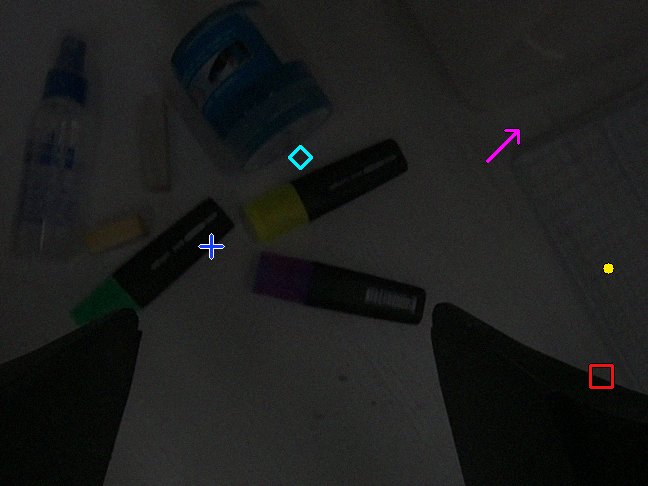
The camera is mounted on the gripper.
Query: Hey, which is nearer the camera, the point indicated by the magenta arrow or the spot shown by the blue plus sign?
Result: spot shown by the blue plus sign
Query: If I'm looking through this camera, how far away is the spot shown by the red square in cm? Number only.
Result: 34.0
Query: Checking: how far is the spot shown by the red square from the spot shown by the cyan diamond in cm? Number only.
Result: 24.4
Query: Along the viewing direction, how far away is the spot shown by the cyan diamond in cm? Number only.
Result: 31.9
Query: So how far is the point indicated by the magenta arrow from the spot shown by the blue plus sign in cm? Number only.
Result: 21.7
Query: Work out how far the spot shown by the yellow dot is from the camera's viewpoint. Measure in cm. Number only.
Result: 34.7
